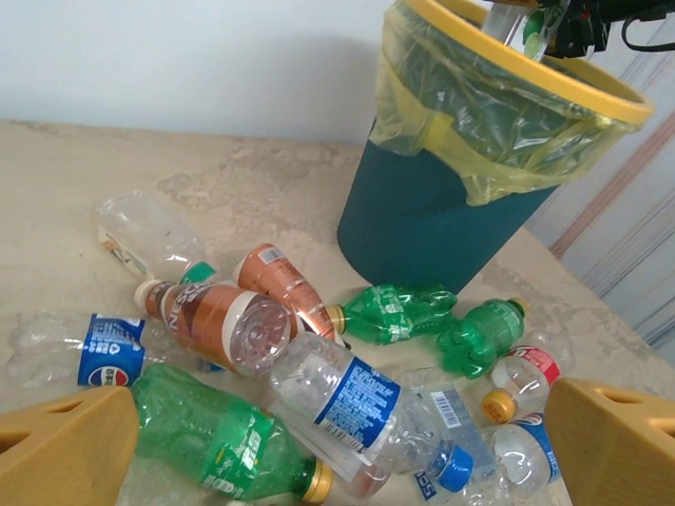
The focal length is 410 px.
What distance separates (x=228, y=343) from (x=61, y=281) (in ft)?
0.716

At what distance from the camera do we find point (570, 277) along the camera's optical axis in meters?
0.720

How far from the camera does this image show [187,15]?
558mm

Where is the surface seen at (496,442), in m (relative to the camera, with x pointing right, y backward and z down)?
(0.146, -0.364, 0.171)

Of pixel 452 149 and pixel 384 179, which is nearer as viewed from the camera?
pixel 452 149

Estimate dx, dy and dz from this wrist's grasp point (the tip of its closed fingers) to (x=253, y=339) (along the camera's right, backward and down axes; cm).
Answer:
(-5.5, -18.8, 2.7)

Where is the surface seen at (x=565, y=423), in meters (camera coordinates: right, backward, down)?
(0.047, -0.083, 0.035)

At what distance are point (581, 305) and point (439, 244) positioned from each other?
0.370 m

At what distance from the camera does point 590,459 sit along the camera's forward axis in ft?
0.246

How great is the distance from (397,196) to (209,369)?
0.258m

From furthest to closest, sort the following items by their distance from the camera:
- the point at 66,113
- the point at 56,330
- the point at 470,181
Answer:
the point at 66,113, the point at 470,181, the point at 56,330

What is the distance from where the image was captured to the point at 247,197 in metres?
0.576

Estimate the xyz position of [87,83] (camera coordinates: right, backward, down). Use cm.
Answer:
(-34.2, -56.4, -23.1)

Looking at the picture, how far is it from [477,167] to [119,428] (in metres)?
0.330

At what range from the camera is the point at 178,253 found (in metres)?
0.383

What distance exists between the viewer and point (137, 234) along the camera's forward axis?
378 millimetres

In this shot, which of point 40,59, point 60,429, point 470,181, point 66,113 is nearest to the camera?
point 60,429

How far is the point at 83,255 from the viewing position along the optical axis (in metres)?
0.412

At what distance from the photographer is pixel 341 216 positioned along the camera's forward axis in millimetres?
621

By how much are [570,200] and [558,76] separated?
0.571 m

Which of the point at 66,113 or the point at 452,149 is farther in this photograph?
the point at 66,113

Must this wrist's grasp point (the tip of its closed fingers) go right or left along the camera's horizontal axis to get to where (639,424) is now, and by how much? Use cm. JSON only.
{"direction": "right", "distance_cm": 4.9}

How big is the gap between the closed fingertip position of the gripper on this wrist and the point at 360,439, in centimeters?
21.6

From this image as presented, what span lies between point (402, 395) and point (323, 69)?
58.2 centimetres

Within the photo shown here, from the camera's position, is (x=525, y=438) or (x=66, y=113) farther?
(x=66, y=113)

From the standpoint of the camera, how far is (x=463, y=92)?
0.345 meters

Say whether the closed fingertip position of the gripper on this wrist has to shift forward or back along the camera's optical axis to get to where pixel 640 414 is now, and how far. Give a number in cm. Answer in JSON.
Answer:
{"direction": "back", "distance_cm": 2.5}
